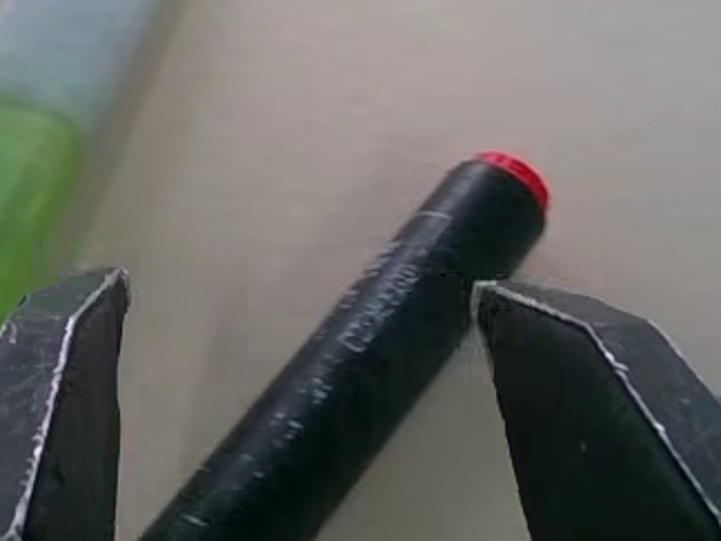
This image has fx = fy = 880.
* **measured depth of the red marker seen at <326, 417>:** 12 cm.
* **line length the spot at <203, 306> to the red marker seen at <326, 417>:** 3 cm.
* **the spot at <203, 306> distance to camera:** 13 cm.
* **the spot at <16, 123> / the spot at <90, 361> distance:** 8 cm.
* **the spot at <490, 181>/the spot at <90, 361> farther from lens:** The spot at <490, 181>.
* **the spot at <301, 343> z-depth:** 13 cm.
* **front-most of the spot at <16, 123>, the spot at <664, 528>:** The spot at <664, 528>.
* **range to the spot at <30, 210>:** 13 cm.
